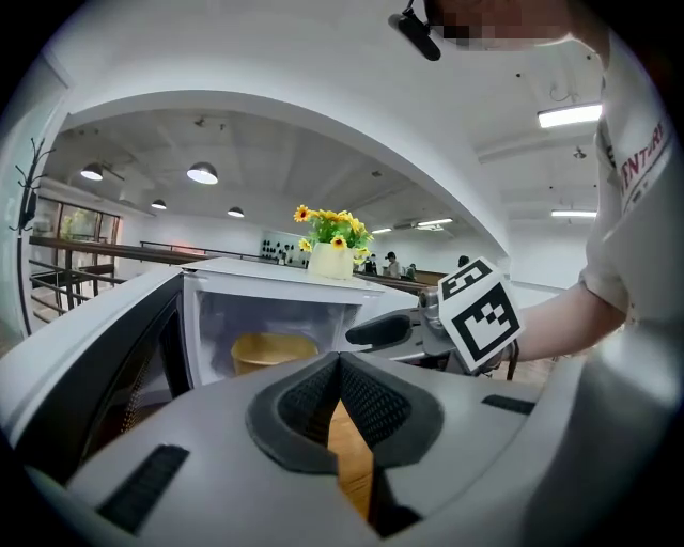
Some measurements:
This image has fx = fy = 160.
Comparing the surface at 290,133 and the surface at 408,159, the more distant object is the surface at 290,133.
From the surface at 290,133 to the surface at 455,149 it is 8 feet.
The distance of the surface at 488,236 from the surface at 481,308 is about 12 feet.
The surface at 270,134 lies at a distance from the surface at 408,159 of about 8 feet.
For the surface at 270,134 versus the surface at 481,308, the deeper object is the surface at 270,134.
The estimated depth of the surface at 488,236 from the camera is 8 feet.
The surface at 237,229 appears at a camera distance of 16 feet.
